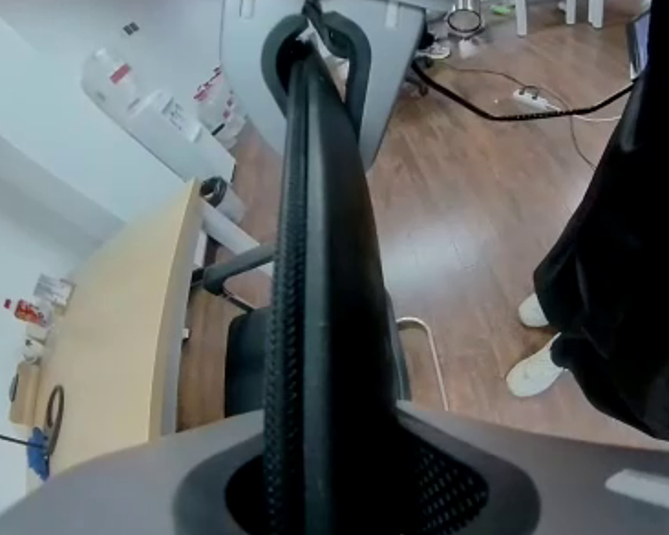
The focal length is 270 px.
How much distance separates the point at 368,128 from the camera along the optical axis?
0.130 m

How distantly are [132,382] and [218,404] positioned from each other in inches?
38.79

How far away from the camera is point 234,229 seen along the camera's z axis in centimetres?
79.3

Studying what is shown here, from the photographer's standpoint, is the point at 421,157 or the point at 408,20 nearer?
the point at 408,20

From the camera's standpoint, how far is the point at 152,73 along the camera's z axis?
6.093 feet

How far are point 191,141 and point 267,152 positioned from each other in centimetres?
59.4

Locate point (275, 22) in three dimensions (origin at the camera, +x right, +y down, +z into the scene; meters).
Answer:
(-0.026, -0.102, 0.091)

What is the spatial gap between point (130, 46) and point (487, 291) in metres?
3.081

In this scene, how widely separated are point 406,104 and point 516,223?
1107mm

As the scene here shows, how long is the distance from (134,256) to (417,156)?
1.336m

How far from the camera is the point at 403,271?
1124 millimetres

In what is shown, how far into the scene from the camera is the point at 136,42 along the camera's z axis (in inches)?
66.03

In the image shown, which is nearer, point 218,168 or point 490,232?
point 490,232

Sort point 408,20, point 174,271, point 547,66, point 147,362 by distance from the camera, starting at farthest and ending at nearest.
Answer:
point 547,66, point 174,271, point 147,362, point 408,20

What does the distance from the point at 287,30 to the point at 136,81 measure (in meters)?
2.185

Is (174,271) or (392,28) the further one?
(174,271)

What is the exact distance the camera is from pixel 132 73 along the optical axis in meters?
1.372

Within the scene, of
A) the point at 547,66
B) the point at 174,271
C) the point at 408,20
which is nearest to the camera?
the point at 408,20

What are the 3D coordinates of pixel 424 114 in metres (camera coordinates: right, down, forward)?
(0.544, -0.934, 1.482)

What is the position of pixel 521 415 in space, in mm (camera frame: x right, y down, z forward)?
(599, 484, 717)

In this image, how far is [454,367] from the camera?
880 mm

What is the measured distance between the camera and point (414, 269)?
1.103 metres

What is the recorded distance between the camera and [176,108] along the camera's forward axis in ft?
5.452
